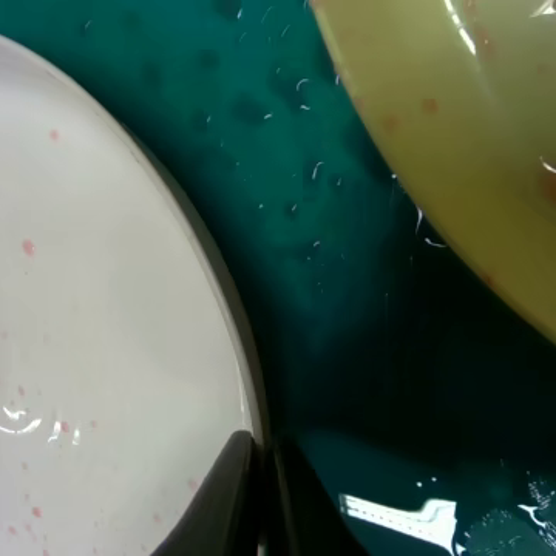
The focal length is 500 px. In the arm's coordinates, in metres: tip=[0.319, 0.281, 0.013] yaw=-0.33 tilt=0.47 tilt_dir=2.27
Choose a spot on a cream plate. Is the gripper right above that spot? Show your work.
Cream plate: at (20, 311)
Spot straight below the gripper: (294, 418)
Gap right in the picture ≈ -0.082 m
Gap up in the picture ≈ 0.015 m
Picture right, in the arm's axes = (cos(yaw), sin(yaw)) = (cos(-0.33), sin(-0.33)) = (0.946, -0.324)
Picture up, in the arm's axes = (-sin(yaw), cos(yaw)) = (0.324, 0.946)
Move = gap right * picture right + gap up * picture up = -0.082 * (0.946, -0.324) + 0.015 * (0.324, 0.946) = (-0.073, 0.041) m
New position = tip + move = (0.319, 0.281) + (-0.073, 0.041) = (0.246, 0.322) m
Distance to move = sqrt((-0.073)^2 + 0.041^2) = 0.084 m
Lined up (within 0.02 m)? 0.084 >= 0.02, so no
